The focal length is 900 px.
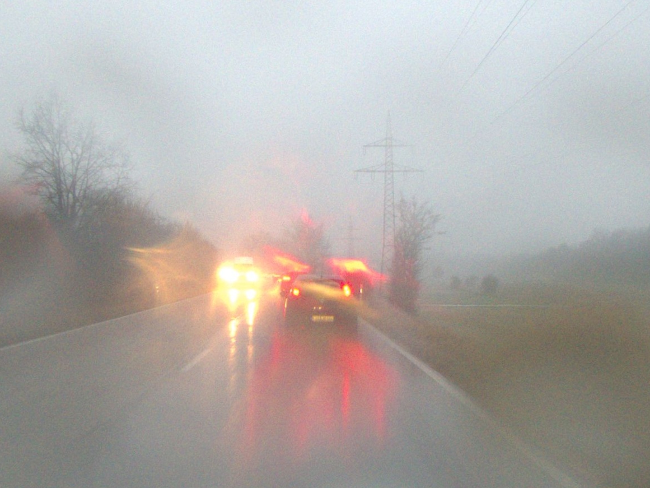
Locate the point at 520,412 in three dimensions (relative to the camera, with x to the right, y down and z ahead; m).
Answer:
(2.19, 1.80, 10.09)

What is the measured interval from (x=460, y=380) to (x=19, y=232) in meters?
71.5

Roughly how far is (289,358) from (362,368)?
5.22ft

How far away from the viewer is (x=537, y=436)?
28.6ft

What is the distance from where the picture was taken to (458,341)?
17767mm

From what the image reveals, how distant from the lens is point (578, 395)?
10892 millimetres

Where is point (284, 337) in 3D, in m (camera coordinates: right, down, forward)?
(-0.87, 1.91, 19.34)

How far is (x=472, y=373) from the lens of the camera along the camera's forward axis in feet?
44.6

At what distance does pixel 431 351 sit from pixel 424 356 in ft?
1.83

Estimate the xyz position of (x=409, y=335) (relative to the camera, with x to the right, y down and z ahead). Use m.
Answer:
(2.01, 2.08, 21.50)

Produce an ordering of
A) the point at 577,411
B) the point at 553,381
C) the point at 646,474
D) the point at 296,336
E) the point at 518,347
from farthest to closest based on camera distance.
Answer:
1. the point at 296,336
2. the point at 518,347
3. the point at 553,381
4. the point at 577,411
5. the point at 646,474

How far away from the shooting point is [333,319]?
1953 centimetres

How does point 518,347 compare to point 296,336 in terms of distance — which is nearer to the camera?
point 518,347

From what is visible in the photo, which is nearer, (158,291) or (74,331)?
(74,331)

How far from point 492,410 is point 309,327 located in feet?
32.0

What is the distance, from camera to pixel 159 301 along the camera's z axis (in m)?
41.5

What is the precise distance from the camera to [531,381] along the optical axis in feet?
39.8

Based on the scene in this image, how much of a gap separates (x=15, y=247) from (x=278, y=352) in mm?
64955

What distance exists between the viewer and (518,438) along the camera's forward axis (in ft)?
27.9

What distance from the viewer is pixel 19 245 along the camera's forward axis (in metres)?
78.7

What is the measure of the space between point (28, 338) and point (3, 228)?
2457 inches

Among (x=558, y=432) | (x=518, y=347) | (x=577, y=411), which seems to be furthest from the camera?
(x=518, y=347)

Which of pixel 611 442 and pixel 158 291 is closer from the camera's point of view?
pixel 611 442
